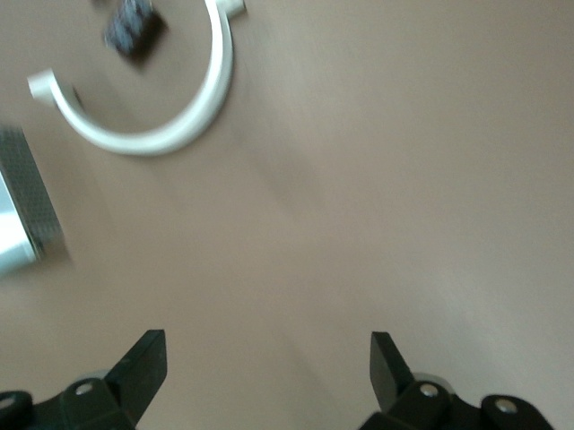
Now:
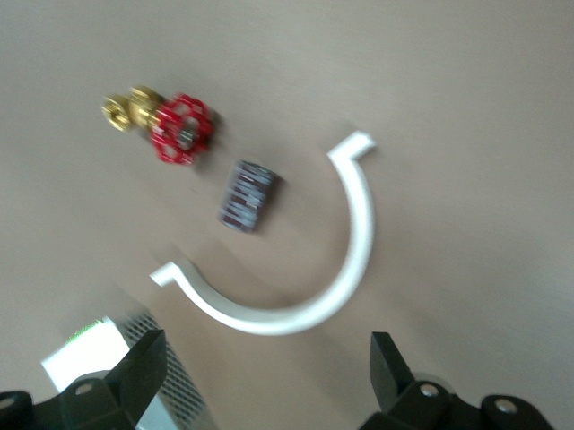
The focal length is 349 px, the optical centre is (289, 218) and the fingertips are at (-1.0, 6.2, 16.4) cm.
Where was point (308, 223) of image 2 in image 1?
[181, 66]
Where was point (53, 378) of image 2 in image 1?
out of view
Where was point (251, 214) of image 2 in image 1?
[131, 39]
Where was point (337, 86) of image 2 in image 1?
out of view
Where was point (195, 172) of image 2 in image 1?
[92, 3]
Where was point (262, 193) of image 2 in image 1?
[143, 24]
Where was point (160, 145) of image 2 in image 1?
out of view
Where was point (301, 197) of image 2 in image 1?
[179, 42]
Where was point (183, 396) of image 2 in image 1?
[37, 210]
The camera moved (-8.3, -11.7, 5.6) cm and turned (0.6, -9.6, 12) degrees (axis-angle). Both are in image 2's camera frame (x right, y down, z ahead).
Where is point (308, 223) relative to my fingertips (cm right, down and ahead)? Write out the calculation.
Same point in image 1: (181, 66)
Lens distortion: small
With the camera's turn undone = (181, 66) rotated by (-0.6, 9.6, -12) degrees = (215, 95)
Shift in y = 95 − 223 = -128 px
Pixels from centre = 95 − 218 = -123 px
Depth = (focal length × move down − pixels from centre × move ahead) ÷ shift = (349 × (-11.7) − (-123) × 5.6) ÷ (-128) = (-4083.3 − (-688.8)) ÷ (-128) = -3394.5 ÷ (-128) = 26.5 cm
Right of the camera = (x − centre x) × depth ÷ focal length = (308 − 289) × 26.5 ÷ 349 = 1.4 cm
Down from the camera = (y − centre y) × depth ÷ focal length = (223 − 218) × 26.5 ÷ 349 = 0.4 cm
Offset = (right, down, depth) − fingertips = (1.4, 0.4, 26.5) − (-1.0, 6.2, 16.4) = (2.4, -5.8, 10.1) cm
Between the fingers? no
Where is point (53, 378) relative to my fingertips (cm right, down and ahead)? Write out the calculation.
Same point in image 1: out of view, so can't triangulate
Depth by eye ≈ 31.0 cm
Right of the camera ≈ -21.3 cm
Down from the camera ≈ 14.4 cm
Offset = (right, down, depth) − fingertips = (-21.3, 14.4, 31.0) − (-1.0, 6.2, 16.4) = (-20.3, 8.2, 14.6) cm
Between the fingers? no
